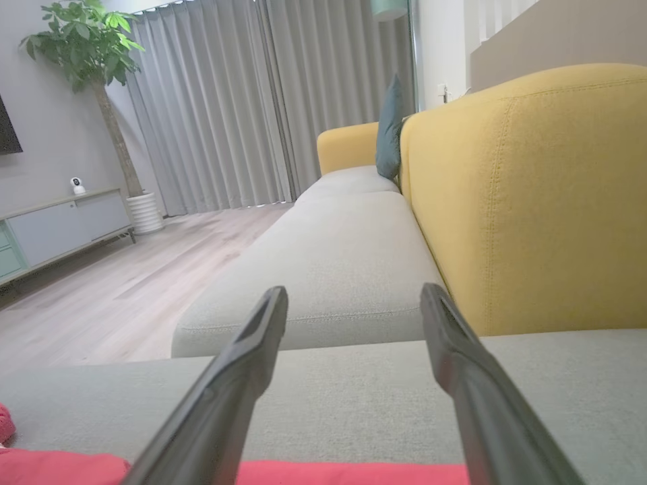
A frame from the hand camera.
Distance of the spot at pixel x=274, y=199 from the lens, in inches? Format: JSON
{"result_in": 154.0}
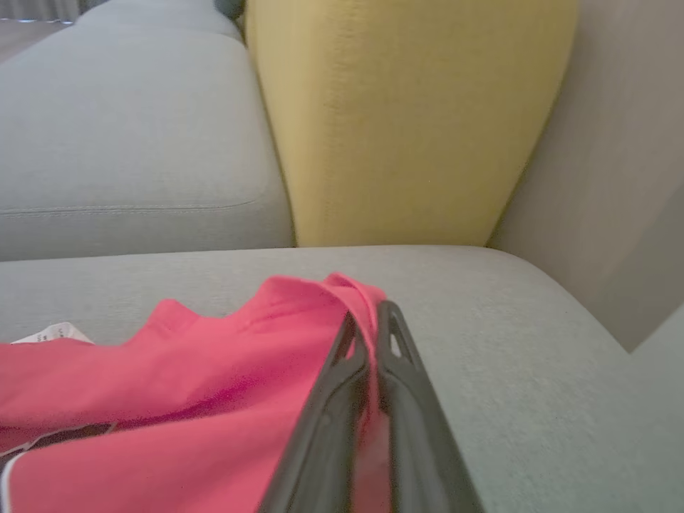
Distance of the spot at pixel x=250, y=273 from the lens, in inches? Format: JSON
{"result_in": 12.8}
